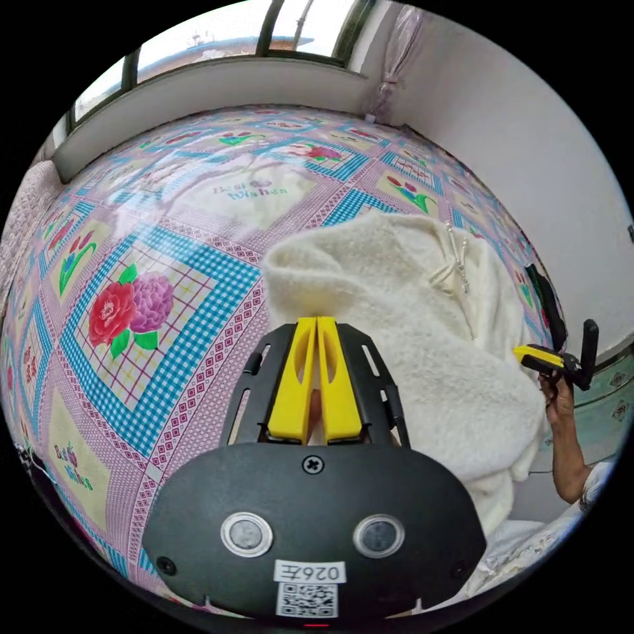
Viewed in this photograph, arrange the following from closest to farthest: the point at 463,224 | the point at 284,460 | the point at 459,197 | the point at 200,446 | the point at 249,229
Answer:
the point at 284,460 → the point at 200,446 → the point at 249,229 → the point at 463,224 → the point at 459,197

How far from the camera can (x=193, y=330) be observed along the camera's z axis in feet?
0.583

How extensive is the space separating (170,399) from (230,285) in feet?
0.477

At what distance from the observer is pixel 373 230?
0.788 ft

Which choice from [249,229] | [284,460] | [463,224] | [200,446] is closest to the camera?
[284,460]

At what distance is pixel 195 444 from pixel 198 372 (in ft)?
0.246

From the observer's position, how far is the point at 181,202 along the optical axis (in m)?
0.240

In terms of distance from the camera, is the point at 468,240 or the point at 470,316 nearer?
the point at 470,316

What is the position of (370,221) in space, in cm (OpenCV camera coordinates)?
(7.5, -14.8, 24.3)

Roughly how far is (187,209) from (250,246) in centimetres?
16.0

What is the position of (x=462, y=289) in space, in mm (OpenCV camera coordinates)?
(243, -56, 257)

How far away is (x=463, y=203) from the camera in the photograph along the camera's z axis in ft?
1.783

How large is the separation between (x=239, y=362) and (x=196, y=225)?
224 mm

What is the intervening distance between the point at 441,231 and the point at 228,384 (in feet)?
1.509

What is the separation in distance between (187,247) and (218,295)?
10.1 centimetres

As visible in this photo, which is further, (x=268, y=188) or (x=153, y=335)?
(x=268, y=188)

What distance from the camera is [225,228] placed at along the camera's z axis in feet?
0.771

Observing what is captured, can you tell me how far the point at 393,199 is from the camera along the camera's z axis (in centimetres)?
36.8

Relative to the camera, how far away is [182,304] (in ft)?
0.603

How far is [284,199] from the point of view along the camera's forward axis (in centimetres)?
28.3

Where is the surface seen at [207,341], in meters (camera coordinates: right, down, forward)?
(-0.120, 0.020, 0.178)

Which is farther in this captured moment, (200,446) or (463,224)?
(463,224)

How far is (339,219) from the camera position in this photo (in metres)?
0.289
